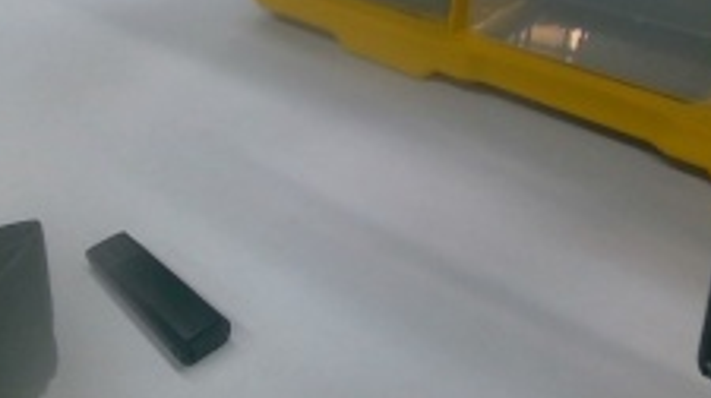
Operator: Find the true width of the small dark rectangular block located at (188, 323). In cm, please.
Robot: about 1.6 centimeters
